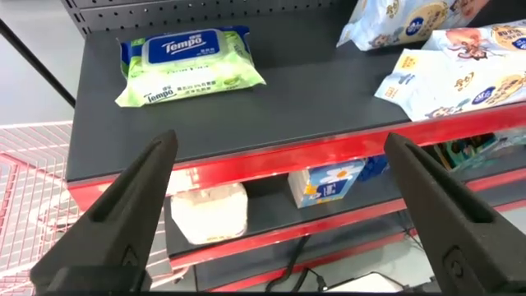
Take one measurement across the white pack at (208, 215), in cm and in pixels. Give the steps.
Real size: about 15.7 cm
Endpoints: (174, 221), (246, 209)
Size in the image = sqrt((246 - 174)^2 + (221 - 209)^2) = 73 px
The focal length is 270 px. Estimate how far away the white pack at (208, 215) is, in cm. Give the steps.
Distance from the camera = focal length * real size / size in the image = 270 * 15.7 / 73 = 58.1 cm
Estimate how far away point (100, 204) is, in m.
0.083
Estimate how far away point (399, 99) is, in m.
0.400
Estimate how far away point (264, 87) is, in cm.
41.5
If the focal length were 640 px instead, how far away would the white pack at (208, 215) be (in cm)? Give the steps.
Distance from the camera = focal length * real size / size in the image = 640 * 15.7 / 73 = 137.6 cm
